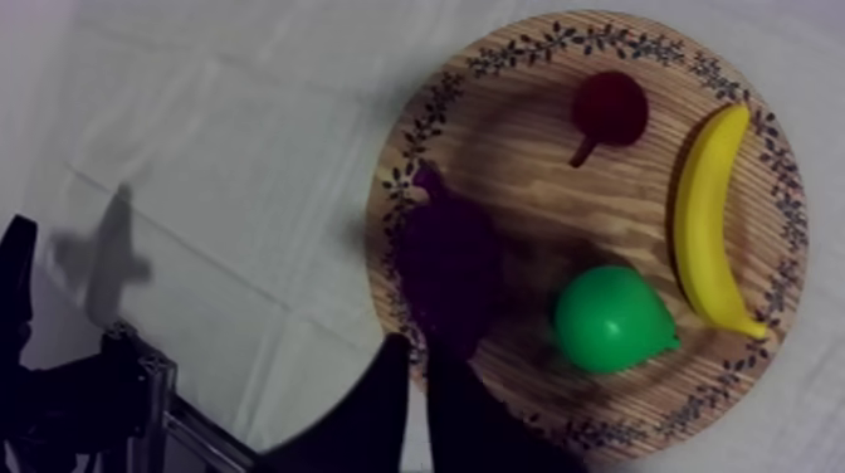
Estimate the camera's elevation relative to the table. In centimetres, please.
The camera is at 32.8 cm.
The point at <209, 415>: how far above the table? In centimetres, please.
It's 0.0 cm up.
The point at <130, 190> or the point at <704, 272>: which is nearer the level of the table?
The point at <130, 190> is lower.
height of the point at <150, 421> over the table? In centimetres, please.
It's 2.5 cm up.
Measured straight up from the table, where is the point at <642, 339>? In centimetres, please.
It's 5.7 cm up.
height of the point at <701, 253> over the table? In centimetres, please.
Its height is 3.5 cm.
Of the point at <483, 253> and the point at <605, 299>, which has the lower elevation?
It's the point at <483, 253>.
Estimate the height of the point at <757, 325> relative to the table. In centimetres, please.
Its height is 2.1 cm.
